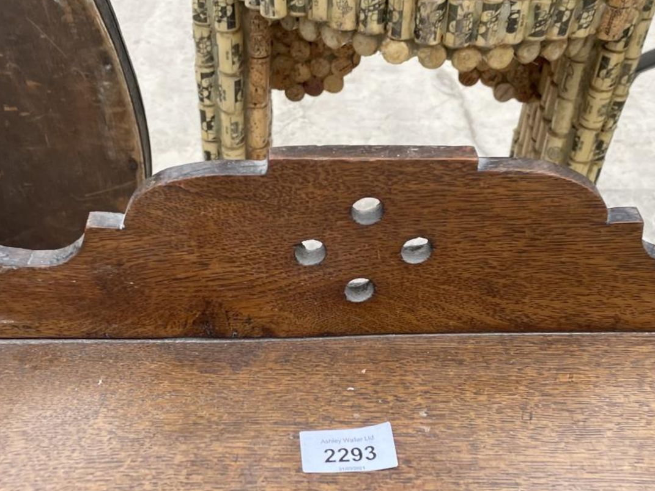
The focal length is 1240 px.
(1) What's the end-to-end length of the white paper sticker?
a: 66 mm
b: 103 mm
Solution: a: 66 mm
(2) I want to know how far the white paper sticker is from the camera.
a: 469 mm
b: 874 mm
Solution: b: 874 mm
